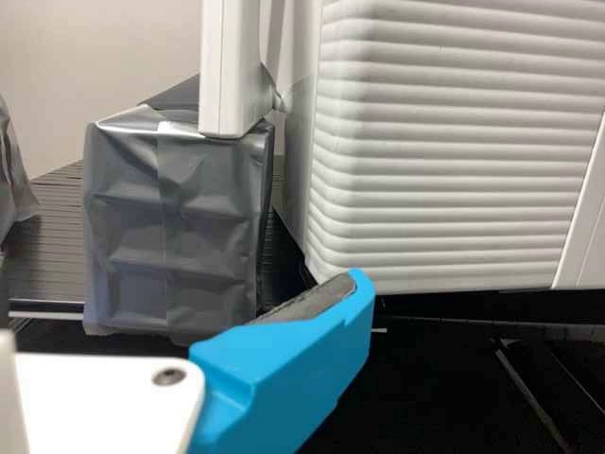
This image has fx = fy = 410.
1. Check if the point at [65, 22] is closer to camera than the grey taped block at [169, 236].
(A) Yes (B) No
B
